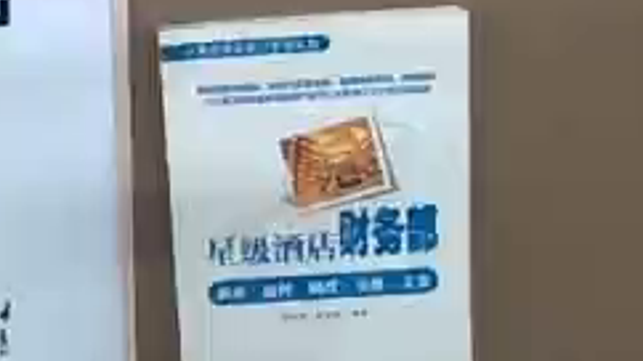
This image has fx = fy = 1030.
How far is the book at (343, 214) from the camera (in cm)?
58.7
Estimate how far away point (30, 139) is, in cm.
58.1
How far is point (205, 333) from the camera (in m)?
0.61
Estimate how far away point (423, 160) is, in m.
0.58
